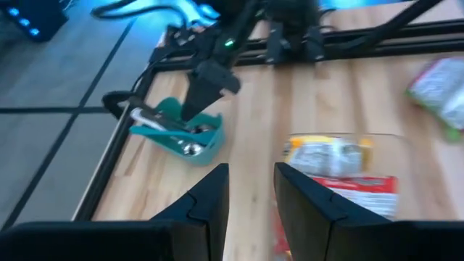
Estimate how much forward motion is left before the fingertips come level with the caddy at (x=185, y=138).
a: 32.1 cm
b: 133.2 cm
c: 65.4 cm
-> a
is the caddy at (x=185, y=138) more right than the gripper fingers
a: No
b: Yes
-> a
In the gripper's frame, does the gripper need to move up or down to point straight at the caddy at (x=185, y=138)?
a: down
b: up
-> a
